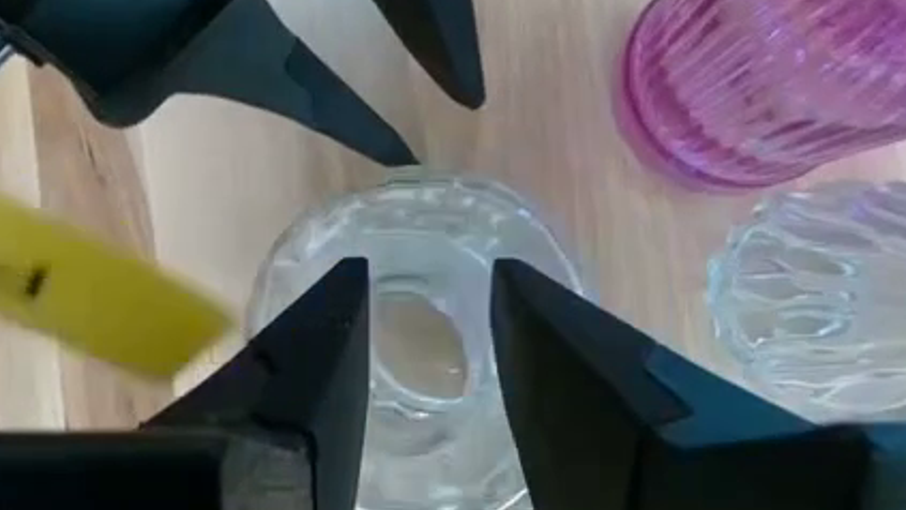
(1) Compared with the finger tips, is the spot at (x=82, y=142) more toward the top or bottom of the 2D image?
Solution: The spot at (x=82, y=142) is nearer the top of the 2D image than the finger tips.
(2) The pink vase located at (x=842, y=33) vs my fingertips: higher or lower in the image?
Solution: The pink vase located at (x=842, y=33) is higher in the image.
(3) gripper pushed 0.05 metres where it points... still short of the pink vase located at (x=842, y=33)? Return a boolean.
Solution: false
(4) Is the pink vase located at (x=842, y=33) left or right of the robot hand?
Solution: Relative to the gripper, the pink vase located at (x=842, y=33) is on the right.
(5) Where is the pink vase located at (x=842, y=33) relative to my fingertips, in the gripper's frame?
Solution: In the gripper frame, the offset from the fingertips to the pink vase located at (x=842, y=33) is 0.074 metres right, 0.034 metres up and 0.029 metres forward.
